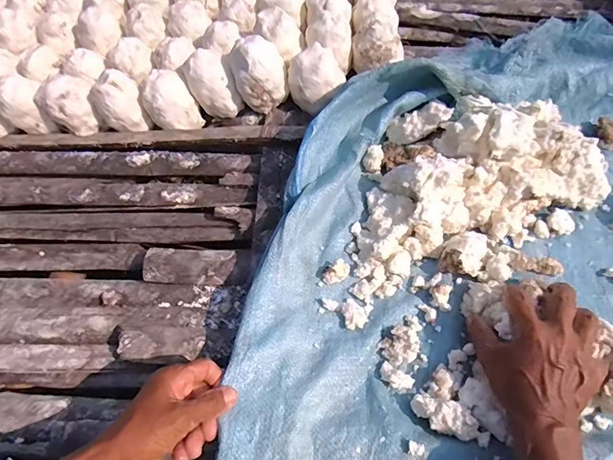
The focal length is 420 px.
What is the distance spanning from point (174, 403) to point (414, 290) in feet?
0.967

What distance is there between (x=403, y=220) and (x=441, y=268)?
0.074 m

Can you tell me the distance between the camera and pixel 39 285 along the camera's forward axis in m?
0.567

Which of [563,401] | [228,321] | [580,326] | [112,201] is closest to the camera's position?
[563,401]

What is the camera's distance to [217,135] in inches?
25.27

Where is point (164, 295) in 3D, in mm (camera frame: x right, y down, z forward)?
(-183, 84, 548)

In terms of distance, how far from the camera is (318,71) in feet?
2.044

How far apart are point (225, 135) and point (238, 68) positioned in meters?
0.101

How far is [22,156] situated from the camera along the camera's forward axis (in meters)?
0.689

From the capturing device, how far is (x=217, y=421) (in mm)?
407

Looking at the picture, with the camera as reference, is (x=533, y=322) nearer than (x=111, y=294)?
Yes

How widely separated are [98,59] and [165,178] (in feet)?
0.808

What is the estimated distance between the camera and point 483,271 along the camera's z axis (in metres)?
0.507

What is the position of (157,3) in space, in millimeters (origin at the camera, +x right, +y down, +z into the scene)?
(-260, -396, 742)

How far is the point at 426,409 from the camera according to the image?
16.79 inches

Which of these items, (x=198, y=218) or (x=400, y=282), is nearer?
(x=400, y=282)

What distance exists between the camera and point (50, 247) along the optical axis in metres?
0.613

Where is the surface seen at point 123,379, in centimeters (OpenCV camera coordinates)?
(-21.2, 17.3, 49.2)

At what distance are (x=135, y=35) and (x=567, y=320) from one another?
0.754 meters

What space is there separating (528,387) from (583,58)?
1.848 feet

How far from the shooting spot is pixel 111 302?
543 millimetres

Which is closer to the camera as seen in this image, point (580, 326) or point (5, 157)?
point (580, 326)

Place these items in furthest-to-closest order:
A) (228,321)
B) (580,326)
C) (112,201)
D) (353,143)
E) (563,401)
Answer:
(112,201), (353,143), (228,321), (580,326), (563,401)
